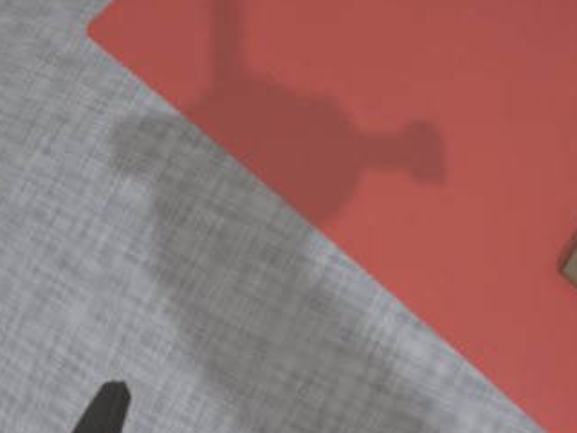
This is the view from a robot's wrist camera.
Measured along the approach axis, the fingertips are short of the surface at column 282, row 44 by 23.0 cm.
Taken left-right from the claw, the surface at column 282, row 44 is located 3.8 cm to the left.
